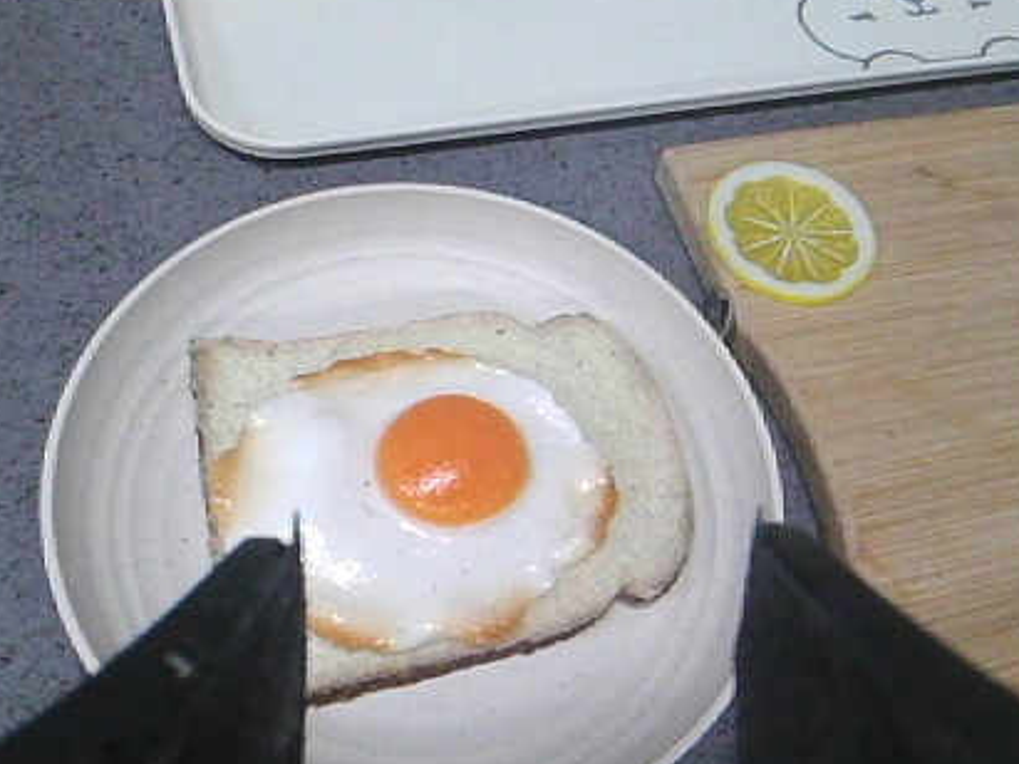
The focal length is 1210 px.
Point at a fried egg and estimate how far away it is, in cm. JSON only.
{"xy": [442, 484], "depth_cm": 32.6}
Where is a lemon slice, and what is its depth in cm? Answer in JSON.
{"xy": [789, 229], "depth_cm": 40.9}
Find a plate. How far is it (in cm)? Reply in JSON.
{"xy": [511, 750], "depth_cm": 31.1}
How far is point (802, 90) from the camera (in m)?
0.468
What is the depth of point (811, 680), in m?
0.096
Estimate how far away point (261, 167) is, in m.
0.414
